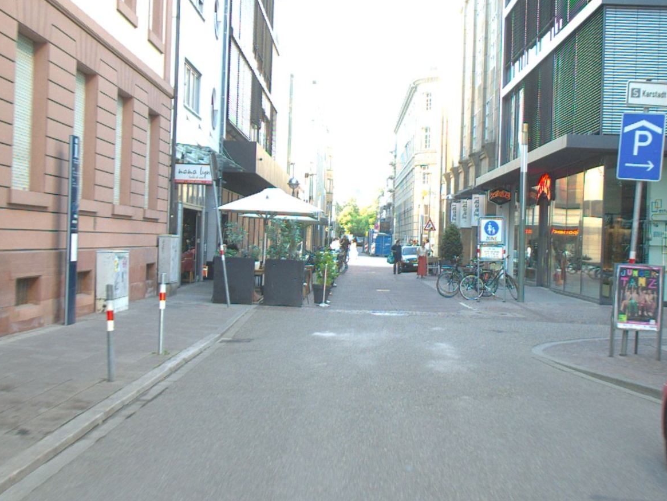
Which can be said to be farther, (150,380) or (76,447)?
(150,380)

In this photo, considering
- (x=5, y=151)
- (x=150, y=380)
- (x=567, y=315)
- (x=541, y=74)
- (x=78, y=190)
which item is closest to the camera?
(x=150, y=380)

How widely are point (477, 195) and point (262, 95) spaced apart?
11.1 metres

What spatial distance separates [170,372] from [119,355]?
3.78 ft

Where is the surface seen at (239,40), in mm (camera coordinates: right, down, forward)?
(-3414, -7263, 33527)

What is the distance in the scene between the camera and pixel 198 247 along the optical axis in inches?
1130

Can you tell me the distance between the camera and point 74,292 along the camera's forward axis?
14.4 metres

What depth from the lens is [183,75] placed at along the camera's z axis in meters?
24.6

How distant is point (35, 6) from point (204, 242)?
53.3 ft

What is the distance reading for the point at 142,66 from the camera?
63.6 feet

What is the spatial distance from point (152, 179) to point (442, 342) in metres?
10.0

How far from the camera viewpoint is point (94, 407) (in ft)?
27.1

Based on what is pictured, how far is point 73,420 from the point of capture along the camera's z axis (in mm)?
7566

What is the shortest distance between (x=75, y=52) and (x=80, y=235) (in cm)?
290

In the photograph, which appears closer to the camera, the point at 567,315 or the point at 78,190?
the point at 78,190

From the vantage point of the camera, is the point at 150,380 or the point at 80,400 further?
the point at 150,380

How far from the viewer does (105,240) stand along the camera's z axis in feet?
56.4

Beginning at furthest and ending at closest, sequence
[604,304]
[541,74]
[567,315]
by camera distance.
[541,74]
[604,304]
[567,315]

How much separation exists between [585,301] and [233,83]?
14638 millimetres

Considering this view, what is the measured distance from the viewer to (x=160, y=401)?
9.02m

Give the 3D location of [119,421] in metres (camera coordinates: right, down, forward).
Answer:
(-1.84, 1.40, 7.98)

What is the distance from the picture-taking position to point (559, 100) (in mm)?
28965

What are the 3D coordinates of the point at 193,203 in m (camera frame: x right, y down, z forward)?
(-4.09, -1.32, 27.08)
